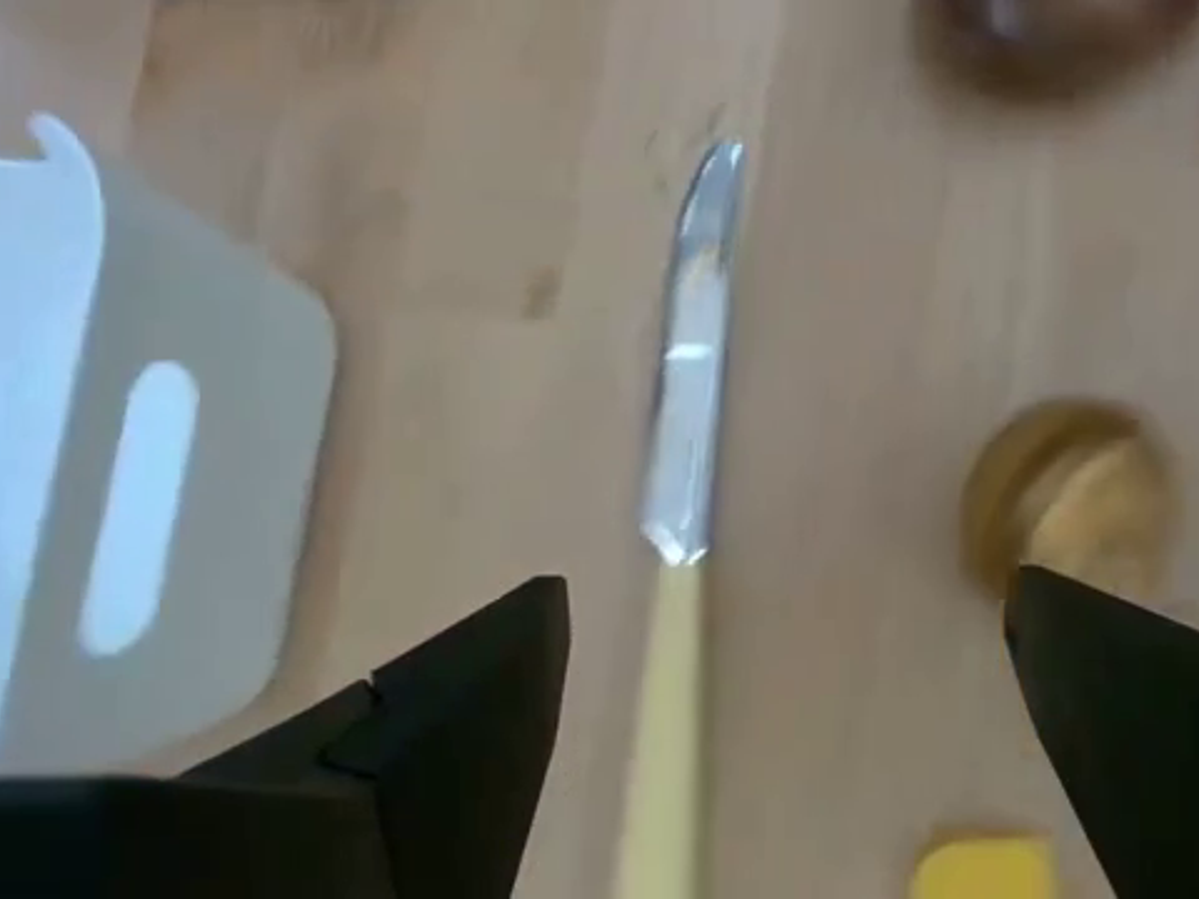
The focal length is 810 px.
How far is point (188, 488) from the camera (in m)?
0.168
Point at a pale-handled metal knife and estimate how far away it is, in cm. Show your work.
Pixel: (658, 862)
Edges: (642, 518), (707, 523)
Apparent size = √((707 - 642)² + (523 - 518)²) = 65 px
Physical size ≈ 1.6 cm
Distance from the camera = focal length × physical size / apparent size = 810 × 1.6 / 65 = 19.9 cm
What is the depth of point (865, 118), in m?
0.197
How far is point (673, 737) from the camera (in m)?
0.191
